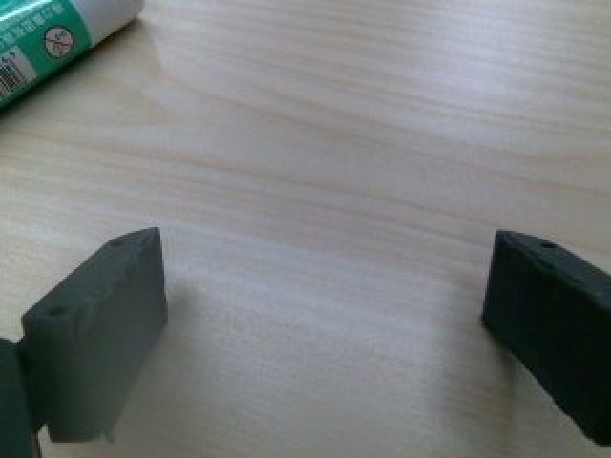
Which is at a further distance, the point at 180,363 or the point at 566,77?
the point at 566,77

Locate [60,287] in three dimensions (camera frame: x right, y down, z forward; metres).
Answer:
(-0.036, 0.009, 0.059)

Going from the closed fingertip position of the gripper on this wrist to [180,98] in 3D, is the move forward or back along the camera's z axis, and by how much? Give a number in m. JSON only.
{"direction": "forward", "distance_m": 0.026}

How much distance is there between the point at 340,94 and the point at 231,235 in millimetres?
64

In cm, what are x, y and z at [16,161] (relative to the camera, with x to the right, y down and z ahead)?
(-8.9, -2.1, 12.3)

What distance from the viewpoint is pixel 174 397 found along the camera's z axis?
0.094 m

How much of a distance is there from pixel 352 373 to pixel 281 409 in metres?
0.019

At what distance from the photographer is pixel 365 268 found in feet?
0.368

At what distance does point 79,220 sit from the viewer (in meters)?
0.115

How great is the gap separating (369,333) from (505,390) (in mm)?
34

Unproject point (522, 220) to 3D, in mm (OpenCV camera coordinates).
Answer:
(62, -2, 121)

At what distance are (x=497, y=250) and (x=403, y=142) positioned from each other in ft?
0.183

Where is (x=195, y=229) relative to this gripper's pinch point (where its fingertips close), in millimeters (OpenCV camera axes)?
(-35, -6, 2)

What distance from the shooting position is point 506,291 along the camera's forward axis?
86 millimetres

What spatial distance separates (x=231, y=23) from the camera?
0.157 metres

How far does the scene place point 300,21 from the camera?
158 millimetres

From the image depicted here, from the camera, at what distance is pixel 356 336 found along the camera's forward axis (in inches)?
4.07

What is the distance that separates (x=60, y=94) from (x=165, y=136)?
0.042 metres

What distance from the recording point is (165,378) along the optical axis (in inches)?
3.79

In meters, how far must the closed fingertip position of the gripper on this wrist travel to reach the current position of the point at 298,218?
0.013

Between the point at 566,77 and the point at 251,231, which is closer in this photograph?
the point at 251,231

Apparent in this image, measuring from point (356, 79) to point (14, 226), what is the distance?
11.7 centimetres

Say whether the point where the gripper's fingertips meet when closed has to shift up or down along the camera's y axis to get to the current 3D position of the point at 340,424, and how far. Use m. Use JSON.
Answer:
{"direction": "down", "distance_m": 0.038}

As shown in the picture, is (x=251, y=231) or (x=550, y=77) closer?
(x=251, y=231)

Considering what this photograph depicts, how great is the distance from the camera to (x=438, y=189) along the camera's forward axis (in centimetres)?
12.5
